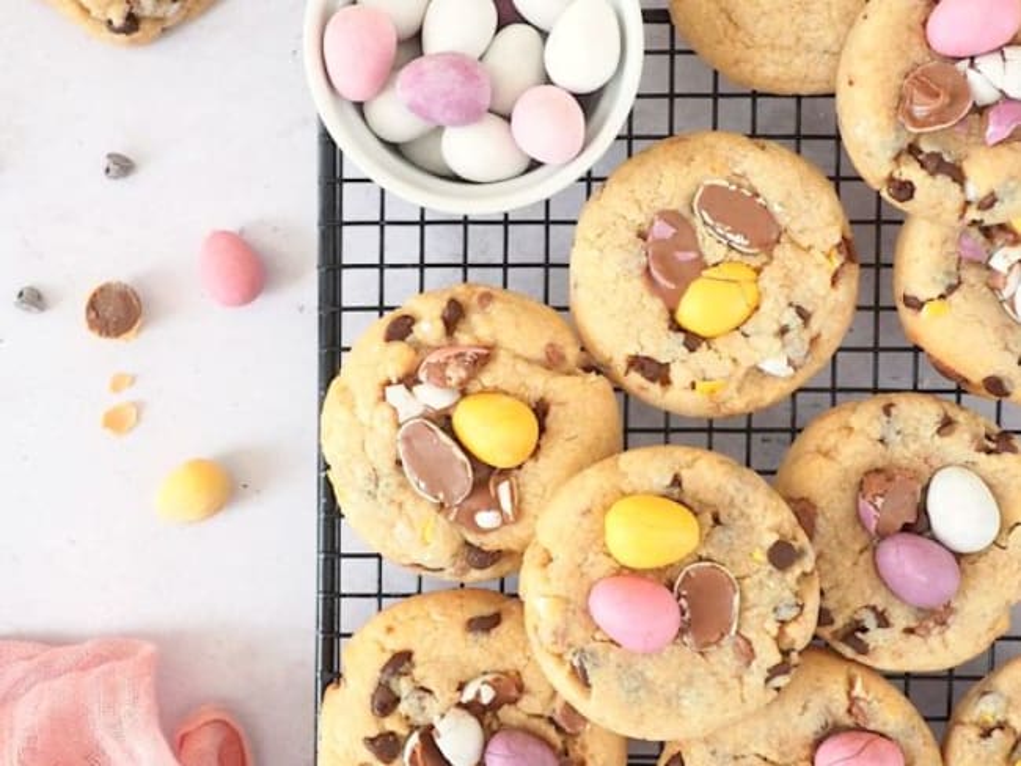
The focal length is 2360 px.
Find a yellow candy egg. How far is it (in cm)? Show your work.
Position in the image: (649, 531)
Endpoints: (603, 528), (698, 534)
Apparent size = sqrt((698 - 603)^2 + (534 - 528)^2) = 95 px
Real size: about 2.3 cm
Distance from the camera = focal length * real size / apparent size = 2360 * 2.3 / 95 = 57.1 cm
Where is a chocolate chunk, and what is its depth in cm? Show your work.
Position in the image: (707, 605)
Endpoints: (704, 650), (707, 562)
Apparent size = sqrt((707 - 704)^2 + (650 - 562)^2) = 88 px
Real size: about 2.1 cm
Distance from the camera = focal length * real size / apparent size = 2360 * 2.1 / 88 = 56.3 cm
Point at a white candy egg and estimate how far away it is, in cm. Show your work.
Position in the image: (514, 65)
Endpoints: (501, 113), (525, 24)
Apparent size = sqrt((525 - 501)^2 + (113 - 24)^2) = 92 px
Real size: about 2.3 cm
Distance from the camera = focal length * real size / apparent size = 2360 * 2.3 / 92 = 59.0 cm
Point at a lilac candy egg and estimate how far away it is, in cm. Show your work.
Position in the image: (445, 88)
Endpoints: (398, 80), (492, 96)
Apparent size = sqrt((492 - 398)^2 + (96 - 80)^2) = 95 px
Real size: about 2.3 cm
Distance from the camera = focal length * real size / apparent size = 2360 * 2.3 / 95 = 57.1 cm
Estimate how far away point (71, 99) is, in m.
0.676
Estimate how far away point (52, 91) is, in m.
0.676
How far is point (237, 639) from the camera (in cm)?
68.3
